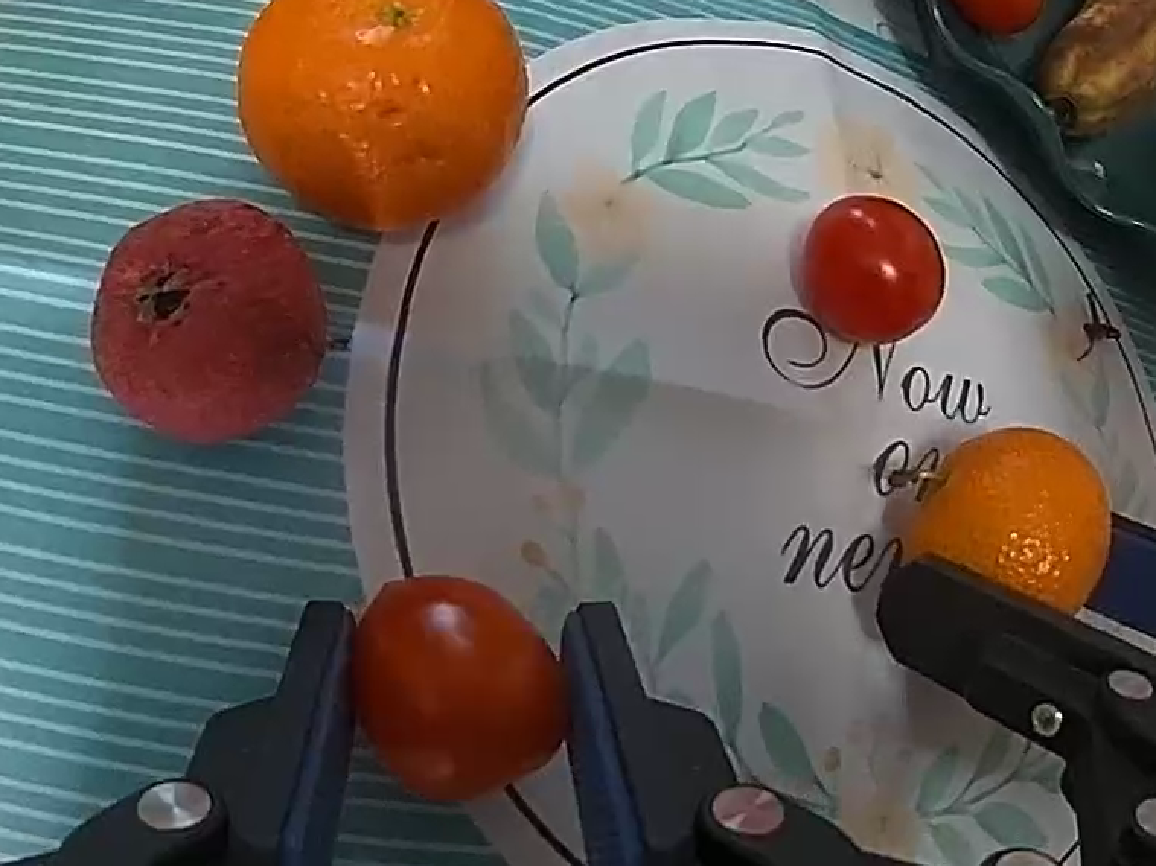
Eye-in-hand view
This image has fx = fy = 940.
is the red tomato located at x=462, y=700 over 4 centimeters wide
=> No
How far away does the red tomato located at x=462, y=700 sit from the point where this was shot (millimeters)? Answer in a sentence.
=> Relative to the camera, the red tomato located at x=462, y=700 sits at a depth of 108 millimeters.
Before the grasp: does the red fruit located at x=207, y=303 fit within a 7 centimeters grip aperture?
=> Yes
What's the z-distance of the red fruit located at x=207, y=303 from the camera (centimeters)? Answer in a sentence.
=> From the lens, the red fruit located at x=207, y=303 is about 11.6 centimeters away.
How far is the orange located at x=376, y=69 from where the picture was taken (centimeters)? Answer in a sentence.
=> Looking through the camera, the orange located at x=376, y=69 is about 12.7 centimeters away.
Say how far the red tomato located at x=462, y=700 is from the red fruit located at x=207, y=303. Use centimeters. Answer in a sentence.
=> A straight line from the red tomato located at x=462, y=700 to the red fruit located at x=207, y=303 would be 5.8 centimeters long.
